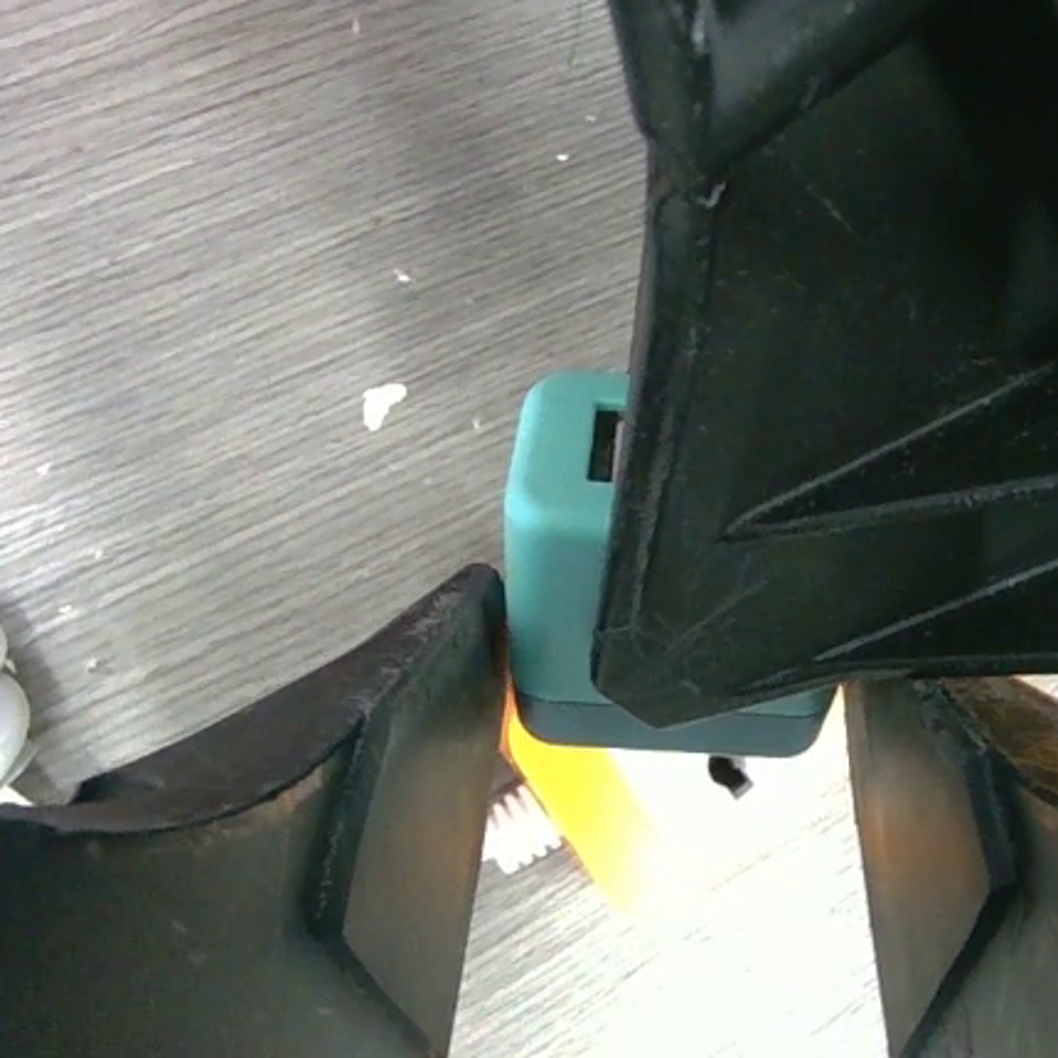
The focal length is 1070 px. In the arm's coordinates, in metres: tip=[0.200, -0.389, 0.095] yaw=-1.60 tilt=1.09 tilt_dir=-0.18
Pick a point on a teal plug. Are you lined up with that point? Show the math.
Teal plug: pixel (559, 485)
Spot straight below the gripper: (668, 601)
Error right in the image ≈ -0.022 m
Error up in the image ≈ 0.008 m
Image right, in the arm's axes = (cos(yaw), sin(yaw)) = (cos(-1.60), sin(-1.60)) = (-0.029, -1.000)
Image up, in the arm's axes = (-sin(yaw), cos(yaw)) = (1.000, -0.029)
Move = error right × image right + error up × image up = -0.022 × (-0.029, -1.000) + 0.008 × (1.000, -0.029) = (0.009, 0.022) m
Target = tip + move = (0.200, -0.389) + (0.009, 0.022) = (0.209, -0.367) m
Distance to move = √(0.009² + 0.022²) = 0.024 m
Lined up (within 0.02 m)? 0.024 ≥ 0.02, so no
